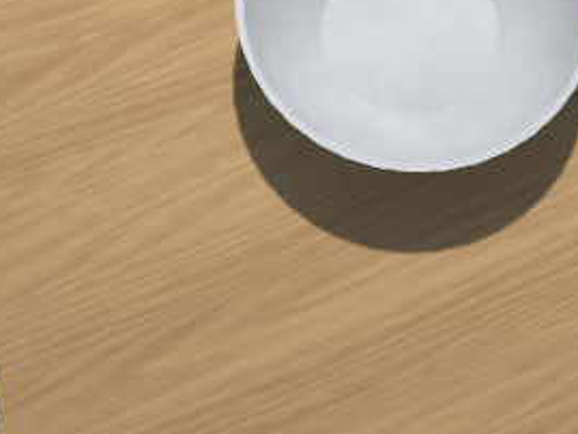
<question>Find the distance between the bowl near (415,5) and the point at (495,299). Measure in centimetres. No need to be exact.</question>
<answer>13 cm</answer>
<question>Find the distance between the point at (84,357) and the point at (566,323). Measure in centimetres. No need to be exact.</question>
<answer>19 cm</answer>
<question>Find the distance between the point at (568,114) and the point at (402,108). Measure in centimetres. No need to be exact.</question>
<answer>7 cm</answer>
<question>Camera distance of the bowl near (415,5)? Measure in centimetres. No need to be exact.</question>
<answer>35 cm</answer>
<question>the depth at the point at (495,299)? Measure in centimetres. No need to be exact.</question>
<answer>33 cm</answer>
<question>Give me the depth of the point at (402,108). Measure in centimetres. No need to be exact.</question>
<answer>34 cm</answer>
